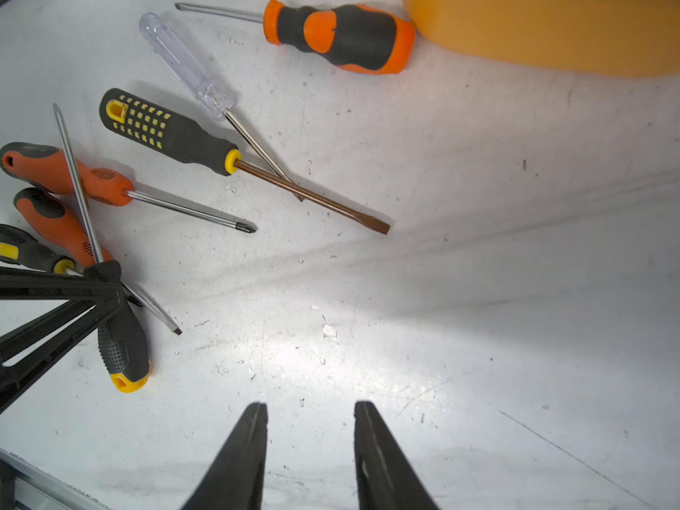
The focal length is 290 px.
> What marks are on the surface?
Scratches and dark specks
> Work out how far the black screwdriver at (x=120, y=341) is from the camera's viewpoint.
About 7.0 inches
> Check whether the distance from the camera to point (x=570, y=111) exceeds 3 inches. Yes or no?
Yes
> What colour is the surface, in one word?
White
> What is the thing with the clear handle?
A screwdriver
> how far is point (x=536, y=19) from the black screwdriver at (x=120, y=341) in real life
About 11.2 inches
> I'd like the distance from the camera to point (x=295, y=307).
About 6.9 inches
